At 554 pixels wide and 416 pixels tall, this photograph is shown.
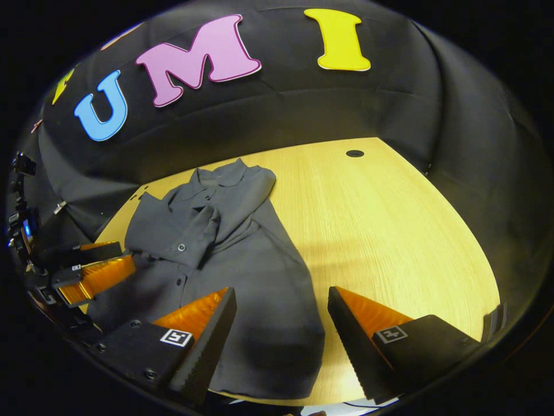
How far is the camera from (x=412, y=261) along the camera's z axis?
0.686 ft

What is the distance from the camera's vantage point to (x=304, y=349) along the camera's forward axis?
0.149 metres

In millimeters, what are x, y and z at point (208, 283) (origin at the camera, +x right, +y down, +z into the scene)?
(-111, 137, 262)

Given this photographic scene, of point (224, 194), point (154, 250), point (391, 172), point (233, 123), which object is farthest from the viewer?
point (233, 123)

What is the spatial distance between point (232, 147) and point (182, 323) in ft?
2.107

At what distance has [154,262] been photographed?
0.324m

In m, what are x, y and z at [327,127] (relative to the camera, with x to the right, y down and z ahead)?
(0.170, -0.309, 0.556)

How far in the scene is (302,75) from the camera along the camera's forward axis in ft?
1.289

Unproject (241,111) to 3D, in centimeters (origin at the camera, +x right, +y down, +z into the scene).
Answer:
(-10.9, -33.8, 49.7)

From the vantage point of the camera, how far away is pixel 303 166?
0.510 metres

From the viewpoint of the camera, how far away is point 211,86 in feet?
1.329

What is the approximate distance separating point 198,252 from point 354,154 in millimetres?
503

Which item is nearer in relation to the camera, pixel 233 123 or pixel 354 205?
pixel 354 205

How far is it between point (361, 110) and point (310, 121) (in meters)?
0.181

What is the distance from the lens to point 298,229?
1.058 feet

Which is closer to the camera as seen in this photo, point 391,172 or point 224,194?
point 391,172

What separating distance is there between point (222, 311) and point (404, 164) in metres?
0.535

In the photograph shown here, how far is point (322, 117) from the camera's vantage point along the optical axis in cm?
52.2

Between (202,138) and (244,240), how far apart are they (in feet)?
1.534

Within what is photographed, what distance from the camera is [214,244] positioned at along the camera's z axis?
1.008 ft

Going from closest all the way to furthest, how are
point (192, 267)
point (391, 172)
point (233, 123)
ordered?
point (192, 267), point (391, 172), point (233, 123)

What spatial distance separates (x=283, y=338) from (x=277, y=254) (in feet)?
0.472
